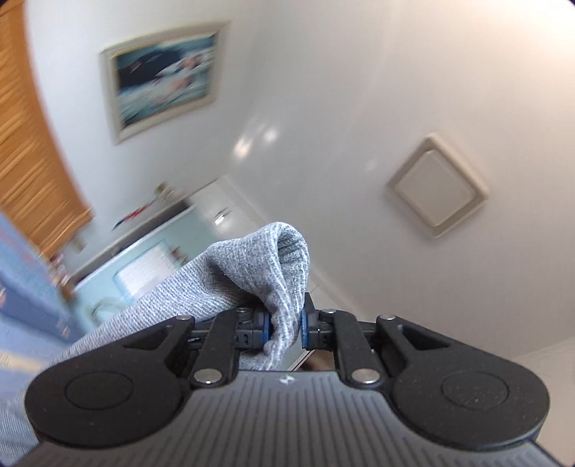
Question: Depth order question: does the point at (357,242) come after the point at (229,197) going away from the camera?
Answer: no

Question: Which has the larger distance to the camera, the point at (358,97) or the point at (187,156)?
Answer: point at (187,156)

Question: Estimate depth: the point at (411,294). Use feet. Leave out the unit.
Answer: 6.9

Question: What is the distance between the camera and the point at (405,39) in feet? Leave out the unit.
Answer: 3.4

